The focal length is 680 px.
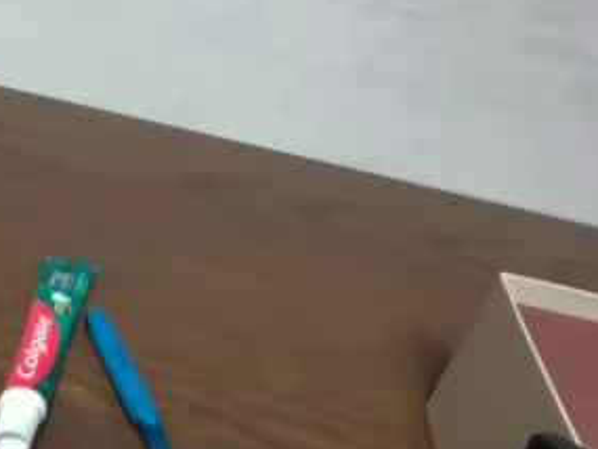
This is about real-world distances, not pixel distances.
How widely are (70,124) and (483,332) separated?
38.2 centimetres

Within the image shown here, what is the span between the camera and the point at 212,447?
0.31m

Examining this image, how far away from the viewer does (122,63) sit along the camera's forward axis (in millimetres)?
583

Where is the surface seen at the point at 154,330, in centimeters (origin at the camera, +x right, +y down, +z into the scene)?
(-8.1, 5.9, 37.1)

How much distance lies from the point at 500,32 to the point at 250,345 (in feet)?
1.14

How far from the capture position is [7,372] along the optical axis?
31.1 centimetres

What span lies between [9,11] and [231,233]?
289 millimetres

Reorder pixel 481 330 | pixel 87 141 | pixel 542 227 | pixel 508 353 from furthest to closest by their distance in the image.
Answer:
1. pixel 542 227
2. pixel 87 141
3. pixel 481 330
4. pixel 508 353

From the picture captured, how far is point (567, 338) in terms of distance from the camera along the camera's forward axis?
0.35 metres

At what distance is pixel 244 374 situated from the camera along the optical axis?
363 millimetres

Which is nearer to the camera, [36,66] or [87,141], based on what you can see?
[87,141]

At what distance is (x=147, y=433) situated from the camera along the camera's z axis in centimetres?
28.8

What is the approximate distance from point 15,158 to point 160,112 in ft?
0.52

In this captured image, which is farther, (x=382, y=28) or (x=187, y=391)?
(x=382, y=28)

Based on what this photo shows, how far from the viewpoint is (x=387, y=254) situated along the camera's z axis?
0.52 meters

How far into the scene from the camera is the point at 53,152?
20.11 inches

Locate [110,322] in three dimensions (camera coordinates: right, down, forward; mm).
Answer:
(-104, 54, 365)

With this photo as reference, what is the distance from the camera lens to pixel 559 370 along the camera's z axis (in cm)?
36.3

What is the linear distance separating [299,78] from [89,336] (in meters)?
0.33

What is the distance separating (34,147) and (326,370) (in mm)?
289

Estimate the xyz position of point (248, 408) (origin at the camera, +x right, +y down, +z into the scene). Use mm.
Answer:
(-26, 92, 343)

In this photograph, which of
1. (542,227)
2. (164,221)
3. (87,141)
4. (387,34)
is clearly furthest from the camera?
(542,227)

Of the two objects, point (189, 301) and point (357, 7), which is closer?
point (189, 301)
